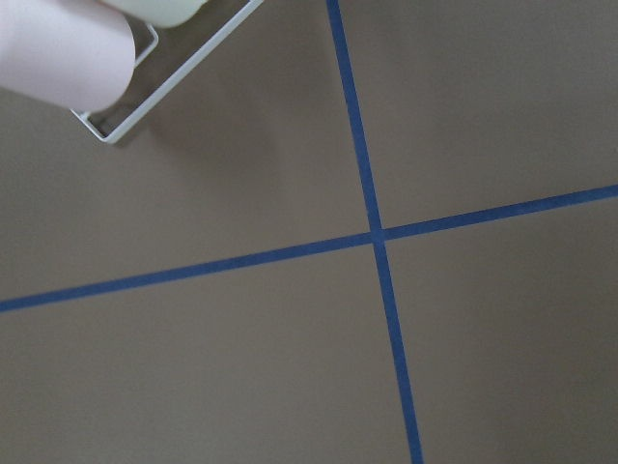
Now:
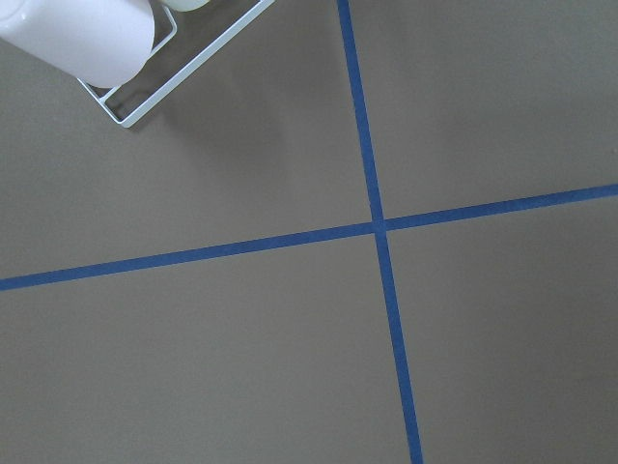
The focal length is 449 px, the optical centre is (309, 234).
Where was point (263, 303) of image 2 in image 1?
[262, 318]
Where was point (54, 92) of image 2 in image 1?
[33, 108]
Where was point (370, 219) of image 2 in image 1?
[368, 230]
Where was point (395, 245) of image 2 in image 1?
[394, 254]
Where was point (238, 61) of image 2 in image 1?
[224, 68]
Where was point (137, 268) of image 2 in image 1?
[132, 288]
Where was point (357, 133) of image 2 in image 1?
[352, 141]
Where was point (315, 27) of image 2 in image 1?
[304, 30]
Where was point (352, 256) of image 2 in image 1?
[351, 268]
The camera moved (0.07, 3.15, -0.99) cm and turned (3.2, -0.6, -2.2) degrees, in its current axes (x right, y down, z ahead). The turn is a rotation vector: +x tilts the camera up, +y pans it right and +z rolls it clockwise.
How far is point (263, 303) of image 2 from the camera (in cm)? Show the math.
In image 1: (262, 318)
Lens distortion: small
Without the rotation = (262, 318) rotated by (-3.2, 0.6, 2.2) degrees = (263, 342)
Parallax in y = 342 − 303 = 39 px
Pixels from centre = 342 − 234 = 108 px
Depth = (focal length × move down − pixels from centre × move ahead) / parallax = (449 × 3.15 − 108 × (-0.99)) / 39 = (1414.35 − (-106.92)) / 39 = 1521.27 / 39 = 39.0 cm
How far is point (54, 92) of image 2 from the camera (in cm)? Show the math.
In image 1: (33, 108)
Lens distortion: small
Without the rotation = (33, 108) rotated by (-3.2, 0.6, 2.2) degrees = (48, 125)
Parallax in y = 125 − 92 = 33 px
Pixels from centre = 125 − 234 = -109 px
Depth = (focal length × move down − pixels from centre × move ahead) / parallax = (449 × 3.15 − (-109) × (-0.99)) / 33 = (1414.35 − 107.91) / 33 = 1306.44 / 33 = 39.6 cm
